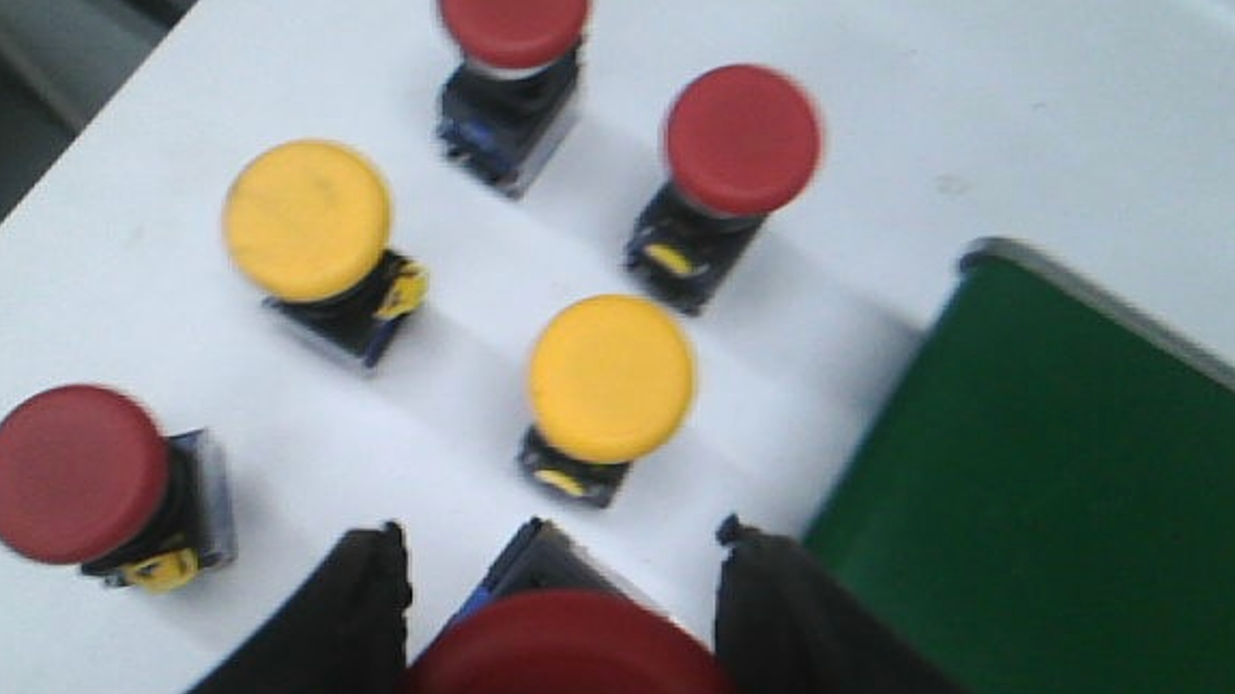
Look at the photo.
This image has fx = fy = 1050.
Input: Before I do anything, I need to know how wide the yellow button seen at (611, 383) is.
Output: Approximately 3.7 cm.
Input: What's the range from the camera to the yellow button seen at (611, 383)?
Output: It's 23.2 cm away.
